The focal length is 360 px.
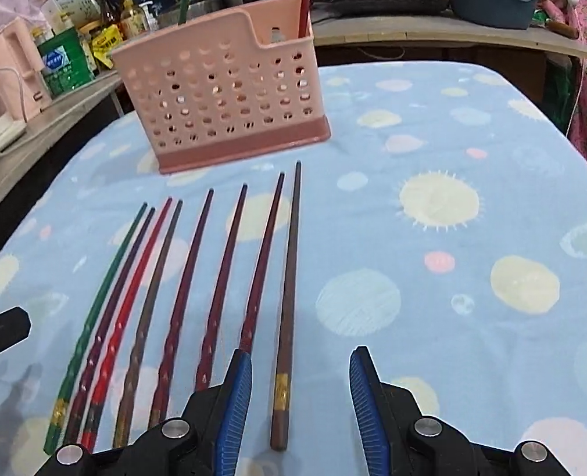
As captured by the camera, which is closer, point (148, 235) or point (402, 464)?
point (402, 464)

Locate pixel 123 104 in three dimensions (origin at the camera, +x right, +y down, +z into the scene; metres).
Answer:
(-0.391, -0.316, 0.729)

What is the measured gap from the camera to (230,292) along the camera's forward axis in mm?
228

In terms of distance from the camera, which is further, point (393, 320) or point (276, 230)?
point (276, 230)

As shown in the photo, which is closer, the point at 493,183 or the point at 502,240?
the point at 502,240

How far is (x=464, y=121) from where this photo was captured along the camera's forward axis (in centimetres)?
33.6

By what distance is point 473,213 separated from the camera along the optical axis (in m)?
0.236

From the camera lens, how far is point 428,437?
0.221 ft

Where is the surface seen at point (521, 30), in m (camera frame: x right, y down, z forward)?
(0.520, -0.500, 0.609)

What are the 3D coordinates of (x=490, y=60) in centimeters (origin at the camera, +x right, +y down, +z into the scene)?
(44.1, -41.6, 65.9)

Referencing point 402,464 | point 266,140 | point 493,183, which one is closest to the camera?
point 402,464

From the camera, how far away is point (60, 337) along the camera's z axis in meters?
0.228

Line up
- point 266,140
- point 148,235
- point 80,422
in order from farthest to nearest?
point 266,140, point 148,235, point 80,422

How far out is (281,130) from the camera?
0.340 m

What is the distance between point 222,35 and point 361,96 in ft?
0.684

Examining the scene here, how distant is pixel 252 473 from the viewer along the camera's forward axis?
14.1cm

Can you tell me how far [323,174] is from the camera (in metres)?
0.302

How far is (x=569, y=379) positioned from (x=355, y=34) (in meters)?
0.651

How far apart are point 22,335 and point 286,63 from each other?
0.290 m

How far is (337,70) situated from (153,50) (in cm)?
32.7

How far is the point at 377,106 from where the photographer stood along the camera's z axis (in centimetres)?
39.0

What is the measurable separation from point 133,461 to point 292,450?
0.107 meters

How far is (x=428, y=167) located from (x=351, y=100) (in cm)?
17.2
